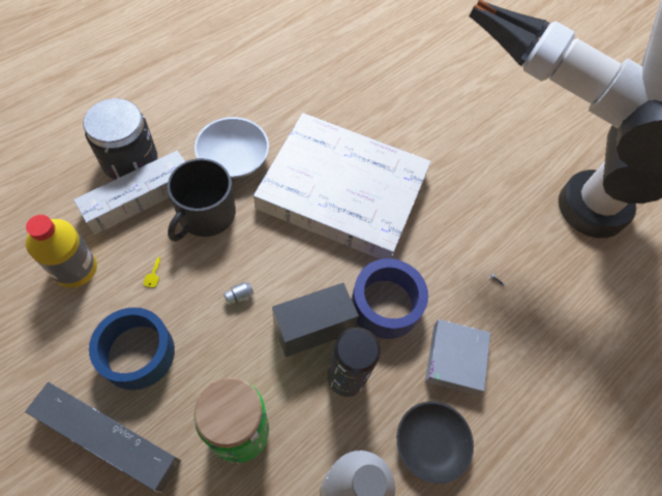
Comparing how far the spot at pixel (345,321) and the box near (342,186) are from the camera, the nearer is the spot at pixel (345,321).
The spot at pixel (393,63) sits 100 centimeters from the camera.
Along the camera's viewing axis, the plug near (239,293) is 74 centimeters out.
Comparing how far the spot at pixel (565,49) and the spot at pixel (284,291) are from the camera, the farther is the spot at pixel (284,291).
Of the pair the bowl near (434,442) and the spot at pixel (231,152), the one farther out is the spot at pixel (231,152).
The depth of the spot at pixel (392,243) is 78 centimeters.
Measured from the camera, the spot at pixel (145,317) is 69 centimeters away.
